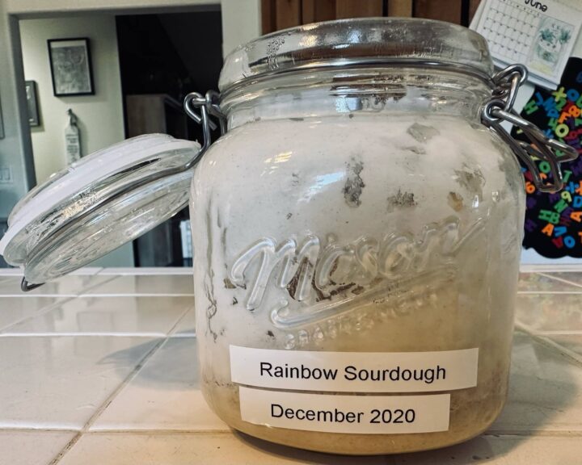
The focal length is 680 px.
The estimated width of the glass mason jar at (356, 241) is 4.3 inches.
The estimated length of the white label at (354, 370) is 3.2 inches.
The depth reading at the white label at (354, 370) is 8.8 inches.
